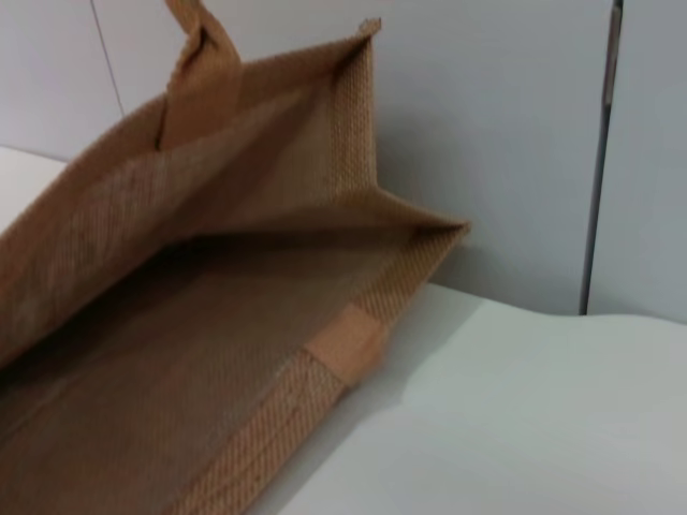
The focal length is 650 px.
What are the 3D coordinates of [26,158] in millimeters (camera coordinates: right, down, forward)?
(-323, -100, 654)

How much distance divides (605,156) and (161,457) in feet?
0.86

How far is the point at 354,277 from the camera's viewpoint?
0.36 meters

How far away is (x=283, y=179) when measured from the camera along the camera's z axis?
35.5cm

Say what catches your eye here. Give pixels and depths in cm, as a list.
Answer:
- open bag (216, 323): 36.4 cm

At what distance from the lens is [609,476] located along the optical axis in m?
0.27

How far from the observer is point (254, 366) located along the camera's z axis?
0.33 meters

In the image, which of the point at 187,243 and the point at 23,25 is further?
the point at 23,25

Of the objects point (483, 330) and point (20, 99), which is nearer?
point (483, 330)

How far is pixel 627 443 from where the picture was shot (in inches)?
11.01

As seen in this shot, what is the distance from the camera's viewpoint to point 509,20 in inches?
13.18

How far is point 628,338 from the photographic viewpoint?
33.8 cm

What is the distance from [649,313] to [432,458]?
0.16m

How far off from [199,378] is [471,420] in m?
0.14

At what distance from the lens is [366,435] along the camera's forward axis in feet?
0.98

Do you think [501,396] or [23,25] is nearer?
[501,396]

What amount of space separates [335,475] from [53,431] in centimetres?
14.0

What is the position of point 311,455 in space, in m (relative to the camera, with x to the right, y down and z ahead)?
(-0.017, 0.088, 0.291)
